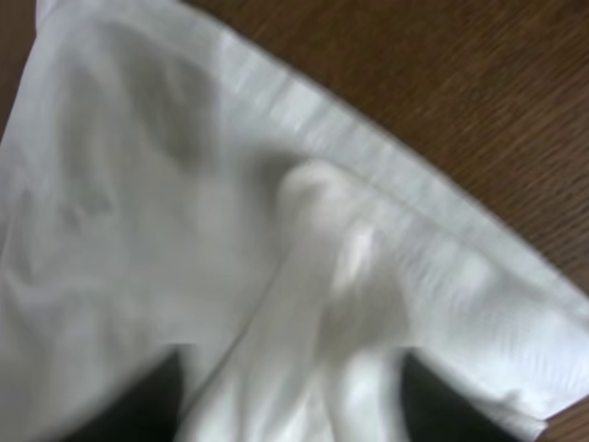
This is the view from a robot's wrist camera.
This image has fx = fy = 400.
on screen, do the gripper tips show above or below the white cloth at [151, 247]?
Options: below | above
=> below
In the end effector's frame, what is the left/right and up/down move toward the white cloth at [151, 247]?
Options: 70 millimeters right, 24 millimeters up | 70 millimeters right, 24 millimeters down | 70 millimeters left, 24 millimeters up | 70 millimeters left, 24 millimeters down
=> 70 millimeters left, 24 millimeters down
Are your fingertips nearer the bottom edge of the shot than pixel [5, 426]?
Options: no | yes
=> no
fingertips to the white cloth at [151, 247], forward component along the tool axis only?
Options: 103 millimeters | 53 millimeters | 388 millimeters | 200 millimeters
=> 103 millimeters
